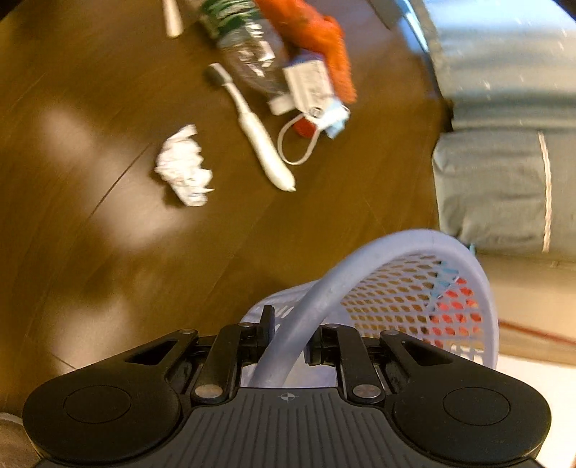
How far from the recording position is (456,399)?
0.042 m

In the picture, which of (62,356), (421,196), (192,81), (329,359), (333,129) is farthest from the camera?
(421,196)

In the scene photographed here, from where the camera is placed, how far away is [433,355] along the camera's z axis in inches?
2.55

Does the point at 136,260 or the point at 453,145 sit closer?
the point at 136,260

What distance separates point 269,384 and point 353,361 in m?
0.034

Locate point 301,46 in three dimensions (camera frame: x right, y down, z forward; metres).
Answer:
(0.030, -0.232, 0.232)

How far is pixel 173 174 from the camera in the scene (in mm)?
186

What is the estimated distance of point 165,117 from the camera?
192 mm

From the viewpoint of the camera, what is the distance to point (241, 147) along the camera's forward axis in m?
0.240

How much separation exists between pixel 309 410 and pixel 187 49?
286mm

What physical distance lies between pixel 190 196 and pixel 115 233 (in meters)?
0.069

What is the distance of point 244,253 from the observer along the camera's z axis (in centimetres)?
25.6

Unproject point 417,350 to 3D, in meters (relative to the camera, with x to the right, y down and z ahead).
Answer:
(0.045, 0.032, 0.070)

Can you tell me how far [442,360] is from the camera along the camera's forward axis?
6.1 cm

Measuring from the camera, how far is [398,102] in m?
0.418

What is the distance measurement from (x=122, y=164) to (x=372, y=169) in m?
0.343

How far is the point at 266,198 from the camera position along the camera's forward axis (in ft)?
0.867

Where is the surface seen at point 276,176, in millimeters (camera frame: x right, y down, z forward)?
(1, -73, 257)

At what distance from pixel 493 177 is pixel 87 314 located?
783mm

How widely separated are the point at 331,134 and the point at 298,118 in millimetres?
50

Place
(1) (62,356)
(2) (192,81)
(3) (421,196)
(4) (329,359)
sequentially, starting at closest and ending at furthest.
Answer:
(4) (329,359) → (1) (62,356) → (2) (192,81) → (3) (421,196)

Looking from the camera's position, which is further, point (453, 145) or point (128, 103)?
point (453, 145)
